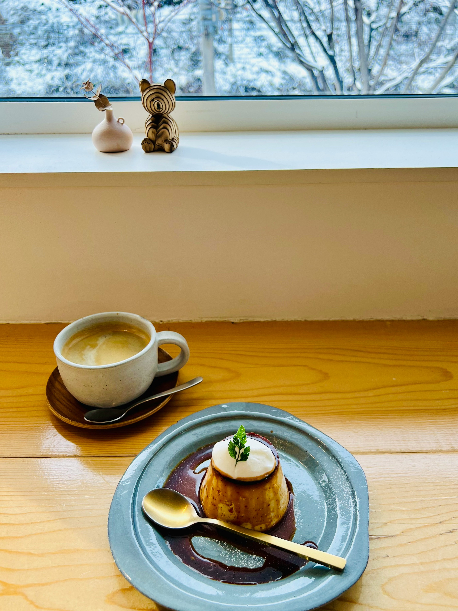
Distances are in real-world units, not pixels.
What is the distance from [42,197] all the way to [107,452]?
434 millimetres

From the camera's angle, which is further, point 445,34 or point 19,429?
point 445,34

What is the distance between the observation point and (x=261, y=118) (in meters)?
1.04

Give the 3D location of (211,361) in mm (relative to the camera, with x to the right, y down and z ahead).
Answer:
(-29, 92, 812)

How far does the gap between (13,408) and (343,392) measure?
49cm

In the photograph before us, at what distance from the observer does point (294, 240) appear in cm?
86

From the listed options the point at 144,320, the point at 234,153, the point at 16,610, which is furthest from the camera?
the point at 234,153

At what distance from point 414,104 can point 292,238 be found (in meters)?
0.45

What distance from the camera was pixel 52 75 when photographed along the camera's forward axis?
3.30 ft

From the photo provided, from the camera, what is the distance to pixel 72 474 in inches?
24.6

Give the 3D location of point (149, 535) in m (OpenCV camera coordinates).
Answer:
(-0.08, 0.24, 0.51)

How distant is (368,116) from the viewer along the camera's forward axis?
104 centimetres

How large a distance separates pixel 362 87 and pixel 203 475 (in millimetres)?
855

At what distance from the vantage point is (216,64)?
3.30 feet

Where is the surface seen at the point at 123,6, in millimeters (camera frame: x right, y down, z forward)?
(-207, -585, 968)

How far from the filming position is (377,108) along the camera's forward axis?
3.39 ft

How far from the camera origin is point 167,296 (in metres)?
0.91

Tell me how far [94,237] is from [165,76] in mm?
396

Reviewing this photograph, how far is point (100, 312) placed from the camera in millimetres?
902

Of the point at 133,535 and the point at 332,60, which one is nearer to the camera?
the point at 133,535

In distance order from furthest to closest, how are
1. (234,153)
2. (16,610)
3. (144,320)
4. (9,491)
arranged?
1. (234,153)
2. (144,320)
3. (9,491)
4. (16,610)

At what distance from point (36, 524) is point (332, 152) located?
739 mm

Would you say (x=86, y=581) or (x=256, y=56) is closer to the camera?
(x=86, y=581)
